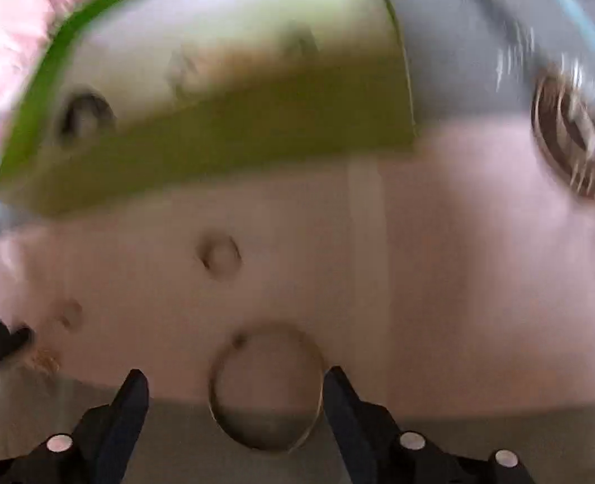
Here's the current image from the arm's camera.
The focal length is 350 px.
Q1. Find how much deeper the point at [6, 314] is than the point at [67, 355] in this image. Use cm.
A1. Looks like 4.2 centimetres.

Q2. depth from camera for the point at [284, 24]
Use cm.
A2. Depth: 20.7 centimetres.

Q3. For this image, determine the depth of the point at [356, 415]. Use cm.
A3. About 8.4 centimetres.

